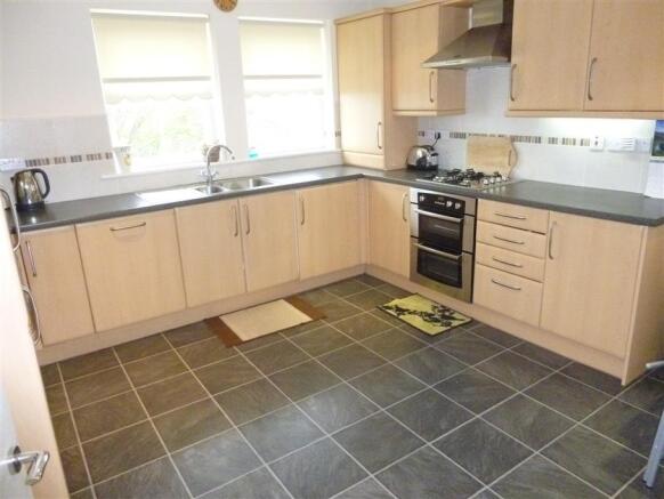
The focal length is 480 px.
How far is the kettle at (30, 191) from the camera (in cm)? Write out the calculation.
Endpoints: (31, 168), (31, 209)
True size: about 26.5 cm
Size in the image = 209 - 168 = 41 px
Depth = focal length * true size / size in the image = 480 * 26.5 / 41 = 310.2 cm
